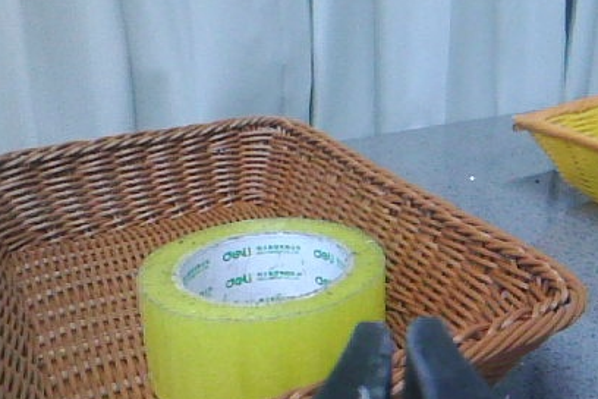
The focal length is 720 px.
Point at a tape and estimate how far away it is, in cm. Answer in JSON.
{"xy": [252, 304], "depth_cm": 29.0}
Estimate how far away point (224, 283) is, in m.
0.359
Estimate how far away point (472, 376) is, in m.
0.092
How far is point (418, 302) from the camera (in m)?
0.380
